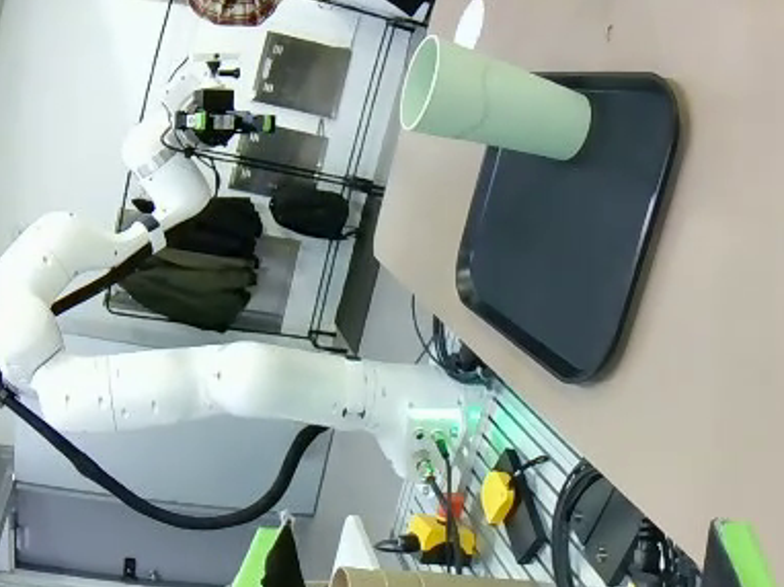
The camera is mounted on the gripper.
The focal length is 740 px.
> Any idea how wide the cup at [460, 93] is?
Around 7.2 centimeters across.
